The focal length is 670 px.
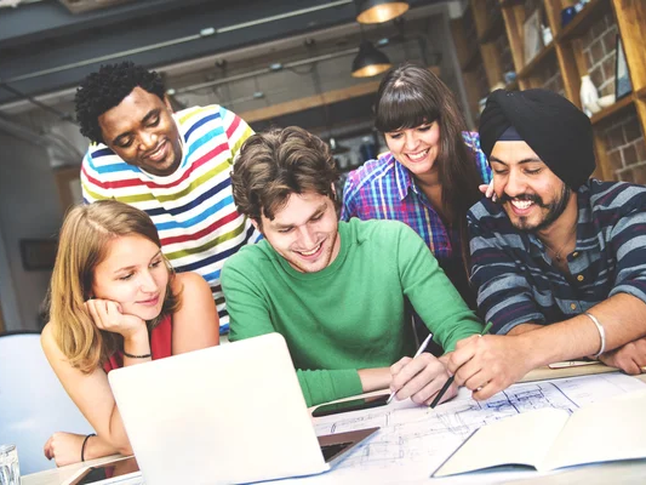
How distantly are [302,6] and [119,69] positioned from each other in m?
3.46

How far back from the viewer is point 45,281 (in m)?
8.10

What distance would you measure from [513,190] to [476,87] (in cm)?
513

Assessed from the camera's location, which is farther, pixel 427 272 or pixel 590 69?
pixel 590 69

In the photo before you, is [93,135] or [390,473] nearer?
[390,473]

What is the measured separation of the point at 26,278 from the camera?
24.3ft

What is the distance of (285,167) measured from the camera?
67.6 inches

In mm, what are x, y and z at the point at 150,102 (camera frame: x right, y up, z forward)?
(-558, 454, 2198)

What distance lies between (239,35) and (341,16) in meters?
0.86

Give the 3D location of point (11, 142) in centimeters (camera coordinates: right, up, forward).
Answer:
(-360, 116, 786)

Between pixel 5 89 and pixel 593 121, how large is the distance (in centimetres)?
488

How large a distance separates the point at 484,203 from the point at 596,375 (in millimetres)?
621

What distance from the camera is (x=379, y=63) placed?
5.79 m

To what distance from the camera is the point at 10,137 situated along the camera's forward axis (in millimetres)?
7851

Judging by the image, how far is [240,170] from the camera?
1.78m

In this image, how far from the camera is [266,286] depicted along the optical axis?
187 cm

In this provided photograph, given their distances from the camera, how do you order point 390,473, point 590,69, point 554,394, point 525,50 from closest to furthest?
point 390,473, point 554,394, point 590,69, point 525,50

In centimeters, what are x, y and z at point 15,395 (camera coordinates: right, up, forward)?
(-99, -49, 219)

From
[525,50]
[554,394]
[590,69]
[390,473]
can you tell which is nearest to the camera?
[390,473]

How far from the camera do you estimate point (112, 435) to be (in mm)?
1668

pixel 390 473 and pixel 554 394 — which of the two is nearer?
pixel 390 473

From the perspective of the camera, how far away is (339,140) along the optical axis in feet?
28.3

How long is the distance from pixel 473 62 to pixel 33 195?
5386 mm
